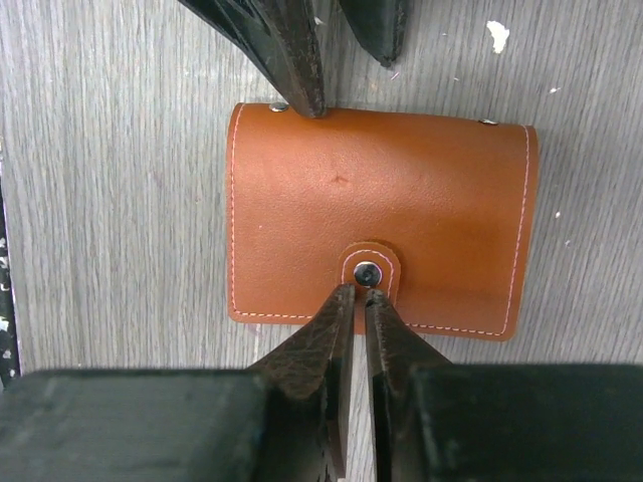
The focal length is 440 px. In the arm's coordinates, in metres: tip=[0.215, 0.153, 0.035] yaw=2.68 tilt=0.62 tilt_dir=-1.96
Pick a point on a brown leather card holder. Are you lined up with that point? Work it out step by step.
Brown leather card holder: at (399, 191)
Spot straight below the gripper: (362, 272)
Offset right in the picture ≈ 0.013 m
Offset up in the picture ≈ 0.036 m
Picture right, in the arm's axes = (cos(yaw), sin(yaw)) = (cos(2.68), sin(2.68)) = (-0.895, 0.445)
Picture up, in the arm's axes = (-sin(yaw), cos(yaw)) = (-0.445, -0.895)
Move = offset right × picture right + offset up × picture up = 0.013 × (-0.895, 0.445) + 0.036 × (-0.445, -0.895) = (-0.028, -0.026) m
Goal = tip + move = (0.215, 0.153) + (-0.028, -0.026) = (0.187, 0.127) m
Distance to move = √((-0.028)² + (-0.026)²) = 0.038 m
Lined up (within 0.02 m)? 0.038 ≥ 0.02, so no
